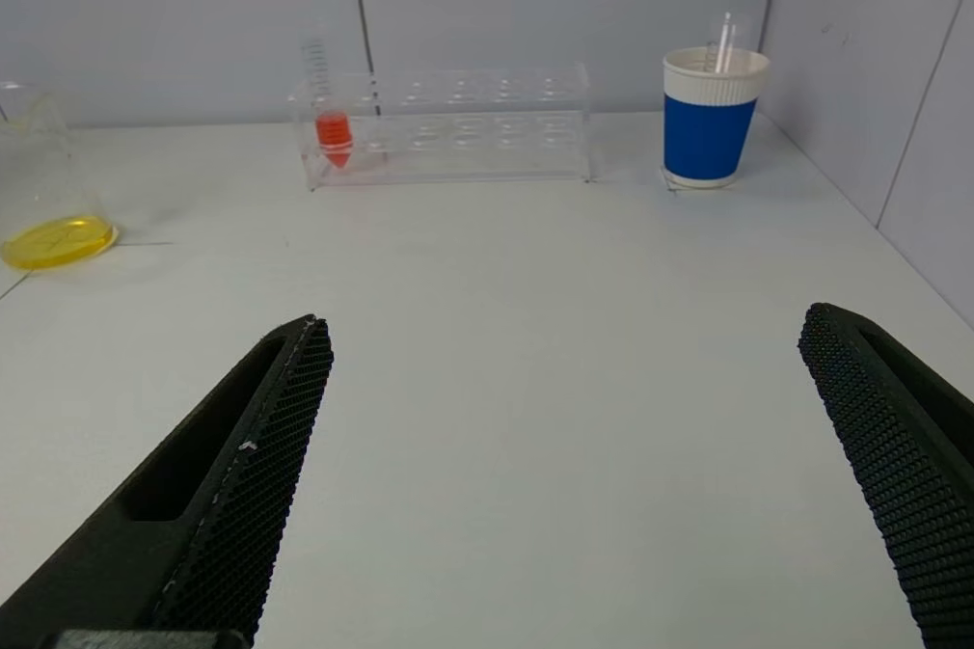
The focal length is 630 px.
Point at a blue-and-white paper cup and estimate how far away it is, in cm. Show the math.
Pixel: (708, 97)
Opposite edges: (716, 72), (716, 186)
Apparent span = 186 − 72 = 114 px
True span ≈ 8.6 cm
Distance = focal length × true span ÷ apparent span = 630 × 8.6 ÷ 114 = 47.5 cm
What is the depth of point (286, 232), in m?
0.464
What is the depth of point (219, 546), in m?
0.079
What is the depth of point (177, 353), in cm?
35.3
